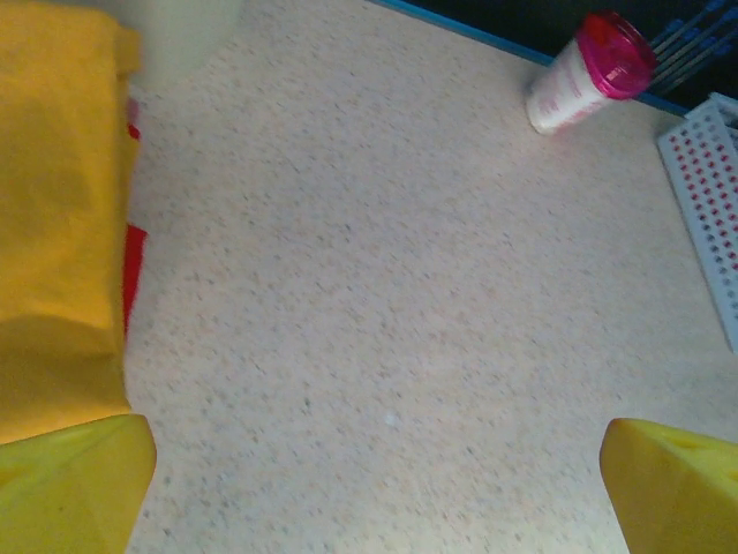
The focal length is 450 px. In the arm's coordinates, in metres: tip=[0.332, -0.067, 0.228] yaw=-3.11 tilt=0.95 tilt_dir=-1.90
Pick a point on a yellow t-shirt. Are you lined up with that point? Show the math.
Yellow t-shirt: pixel (58, 196)
Going straight down, the gripper lands at: (218, 454)
Error right in the image ~ -0.097 m
Error up in the image ~ 0.104 m
Image right, in the arm's axes = (cos(yaw), sin(yaw)) = (cos(-3.11), sin(-3.11)) = (-1.000, -0.032)
Image up, in the arm's axes = (-sin(yaw), cos(yaw)) = (0.032, -1.000)
Move = error right * image right + error up * image up = -0.097 * (-1.000, -0.032) + 0.104 * (0.032, -1.000) = (0.100, -0.101) m
New position = tip + move = (0.332, -0.067) + (0.100, -0.101) = (0.432, -0.168) m
Distance to move = sqrt(0.100**2 + (-0.101)**2) = 0.142 m
Lined up (within 0.02 m)? 0.142 >= 0.02, so no
